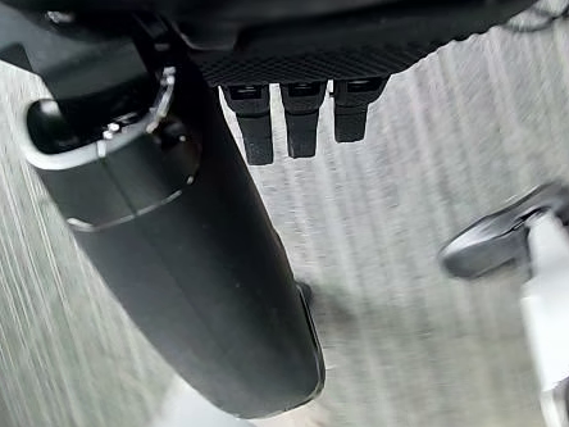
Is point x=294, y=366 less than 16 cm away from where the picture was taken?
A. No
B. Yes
B
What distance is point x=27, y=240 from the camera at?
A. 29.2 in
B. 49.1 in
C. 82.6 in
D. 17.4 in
A
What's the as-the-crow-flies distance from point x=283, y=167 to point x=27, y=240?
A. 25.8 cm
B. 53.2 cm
B
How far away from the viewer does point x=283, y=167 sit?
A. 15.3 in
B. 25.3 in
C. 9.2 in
B
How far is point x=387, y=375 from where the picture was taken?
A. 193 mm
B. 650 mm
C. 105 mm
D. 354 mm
B
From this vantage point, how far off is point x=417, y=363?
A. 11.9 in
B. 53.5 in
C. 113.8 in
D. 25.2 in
D
